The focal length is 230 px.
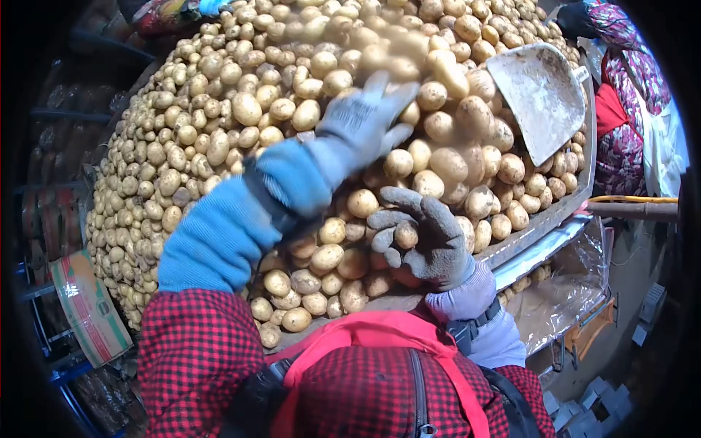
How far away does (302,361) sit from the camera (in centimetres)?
17.1

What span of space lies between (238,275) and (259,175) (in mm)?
109

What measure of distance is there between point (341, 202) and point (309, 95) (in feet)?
0.618

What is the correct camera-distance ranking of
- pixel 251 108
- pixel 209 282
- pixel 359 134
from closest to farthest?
pixel 209 282 < pixel 359 134 < pixel 251 108

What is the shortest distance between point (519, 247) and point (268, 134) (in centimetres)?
47.9

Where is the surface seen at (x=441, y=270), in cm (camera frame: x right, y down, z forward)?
(11.1, 6.1, 26.9)

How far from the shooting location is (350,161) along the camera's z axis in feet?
0.799

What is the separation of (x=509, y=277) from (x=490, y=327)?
135 mm

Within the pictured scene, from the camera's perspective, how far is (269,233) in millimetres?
228

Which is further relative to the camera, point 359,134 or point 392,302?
point 392,302

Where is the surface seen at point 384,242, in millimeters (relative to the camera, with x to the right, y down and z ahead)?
(33, 22, 252)

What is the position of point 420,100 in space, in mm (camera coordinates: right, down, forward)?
(87, -162, 256)

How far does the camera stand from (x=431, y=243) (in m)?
0.270

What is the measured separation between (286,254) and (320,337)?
0.681 feet

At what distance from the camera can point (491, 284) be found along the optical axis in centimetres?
26.8

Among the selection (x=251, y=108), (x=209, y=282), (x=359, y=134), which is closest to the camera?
(x=209, y=282)

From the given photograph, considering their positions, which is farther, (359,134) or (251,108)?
(251,108)

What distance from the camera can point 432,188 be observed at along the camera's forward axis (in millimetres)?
275

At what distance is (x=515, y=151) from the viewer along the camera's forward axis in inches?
12.30

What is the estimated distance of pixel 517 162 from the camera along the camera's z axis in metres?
0.282

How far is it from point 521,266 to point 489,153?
9.33 inches

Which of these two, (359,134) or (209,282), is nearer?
(209,282)

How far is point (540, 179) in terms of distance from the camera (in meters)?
0.312
